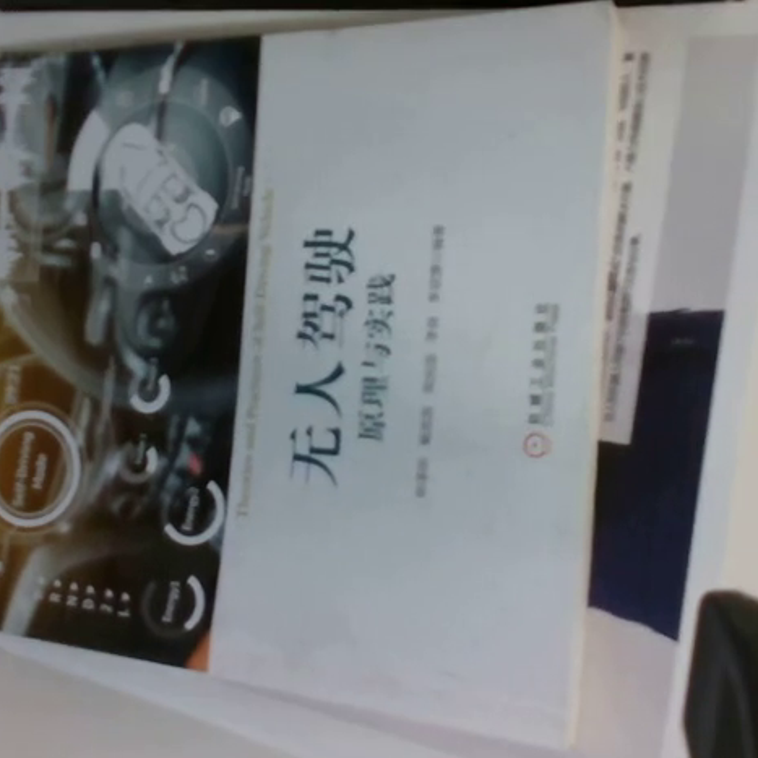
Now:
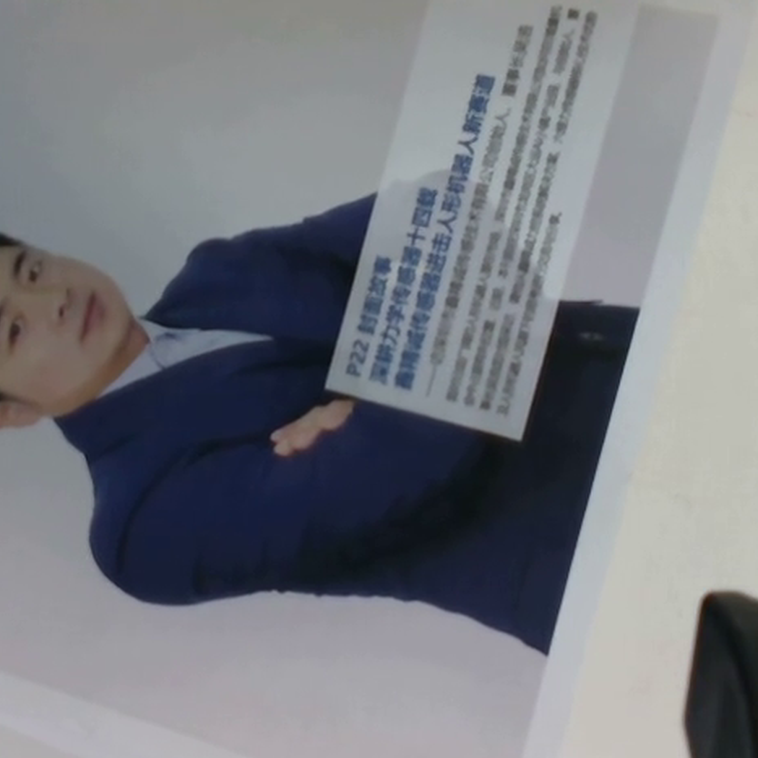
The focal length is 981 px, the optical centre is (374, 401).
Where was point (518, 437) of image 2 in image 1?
[626, 441]
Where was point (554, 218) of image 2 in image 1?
[634, 239]
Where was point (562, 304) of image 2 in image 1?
[651, 318]
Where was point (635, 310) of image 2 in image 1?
[720, 312]
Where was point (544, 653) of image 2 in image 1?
[675, 636]
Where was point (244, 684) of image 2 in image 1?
[411, 684]
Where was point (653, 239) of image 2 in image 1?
[729, 245]
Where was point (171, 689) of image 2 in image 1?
[351, 693]
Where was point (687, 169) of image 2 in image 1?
[753, 177]
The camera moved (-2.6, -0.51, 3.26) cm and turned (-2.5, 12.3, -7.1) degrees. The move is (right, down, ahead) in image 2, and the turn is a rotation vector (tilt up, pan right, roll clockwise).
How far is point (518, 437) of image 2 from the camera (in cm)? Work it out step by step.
Same point in image 1: (626, 441)
Lens distortion: small
Corrected for the turn = (626, 441) rotated by (2.5, -12.3, 7.1) degrees = (406, 415)
Shift in x = 406 − 518 = -112 px
Pixels from centre = 406 − 374 = 32 px
Depth = (focal length × move right − pixels from centre × move ahead) ÷ shift = (981 × (-2.6) − 32 × 3.26) ÷ (-112) = (-2550.6 − 104.32) ÷ (-112) = -2654.92 ÷ (-112) = 23.7 cm
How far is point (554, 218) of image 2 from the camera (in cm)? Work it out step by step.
Same point in image 1: (634, 239)
Lens distortion: small
Corrected for the turn = (634, 239) rotated by (2.5, -12.3, 7.1) degrees = (439, 221)
Shift in x = 439 − 554 = -115 px
Pixels from centre = 439 − 374 = 65 px
Depth = (focal length × move right − pixels from centre × move ahead) ÷ shift = (981 × (-2.6) − 65 × 3.26) ÷ (-115) = (-2550.6 − 211.9) ÷ (-115) = -2762.5 ÷ (-115) = 24.0 cm
